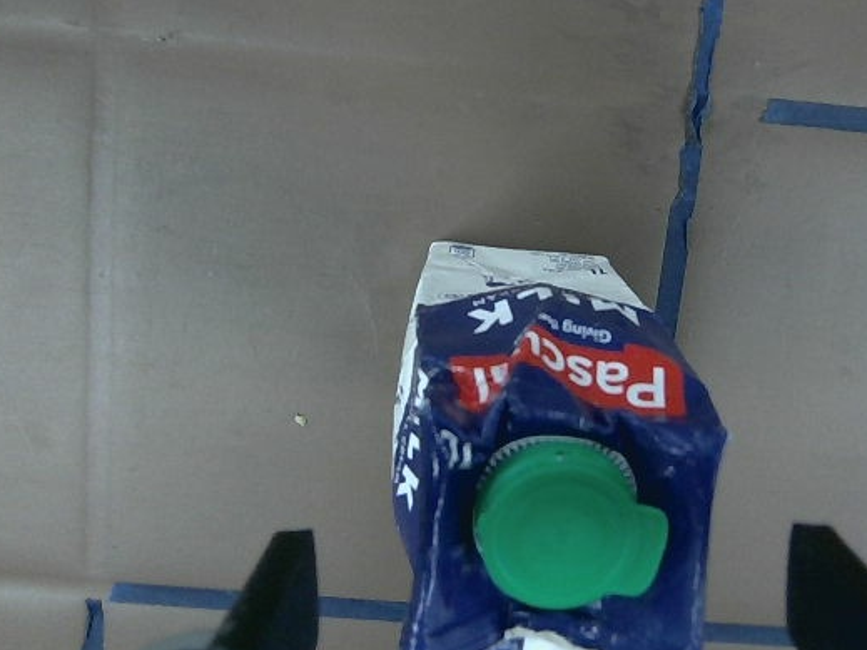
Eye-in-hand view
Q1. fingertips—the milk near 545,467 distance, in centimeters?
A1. The fingertips are 2.8 centimeters from the milk near 545,467.

